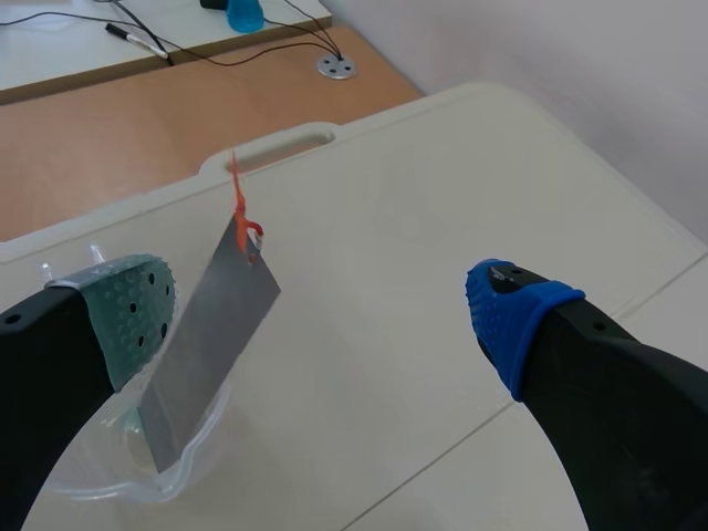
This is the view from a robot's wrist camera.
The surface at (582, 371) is 19.2 cm above the table.
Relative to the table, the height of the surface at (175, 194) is 0.0 cm.
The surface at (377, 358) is 0.0 cm above the table.
